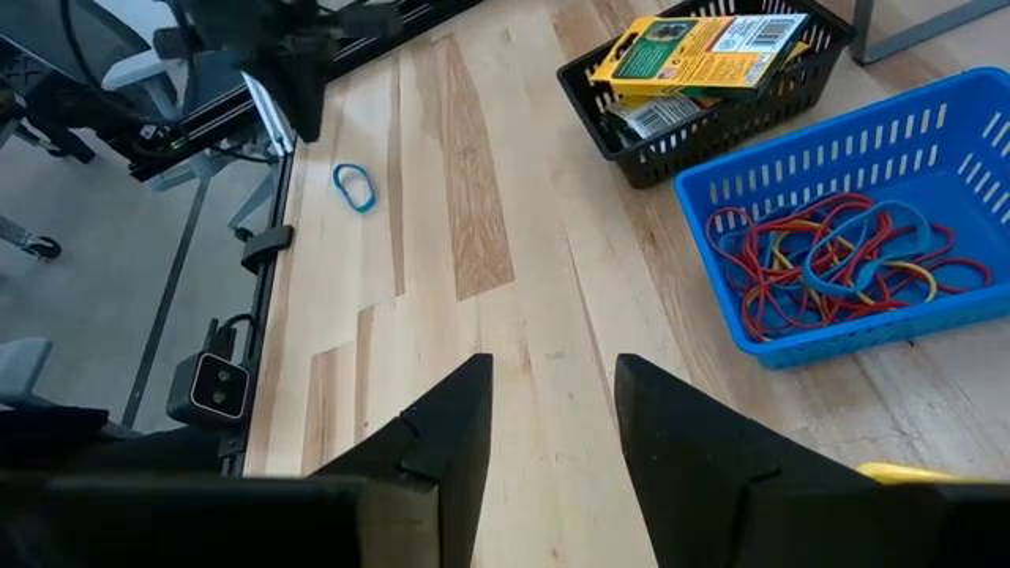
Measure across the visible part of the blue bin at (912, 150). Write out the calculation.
Physical size ≈ 11.3 cm
Opposite edges: (836, 117), (913, 336)
Size in the image = √((913 − 836)² + (336 − 117)²) = 232 px
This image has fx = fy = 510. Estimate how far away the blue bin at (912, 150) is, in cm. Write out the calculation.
Distance = focal length × physical size ÷ size in the image = 510 × 11.3 ÷ 232 = 24.8 cm
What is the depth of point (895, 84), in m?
0.322
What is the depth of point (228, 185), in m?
2.284
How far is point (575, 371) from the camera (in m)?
0.308
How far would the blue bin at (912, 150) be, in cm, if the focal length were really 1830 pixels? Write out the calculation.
Distance = focal length × physical size ÷ size in the image = 1830 × 11.3 ÷ 232 = 89.1 cm
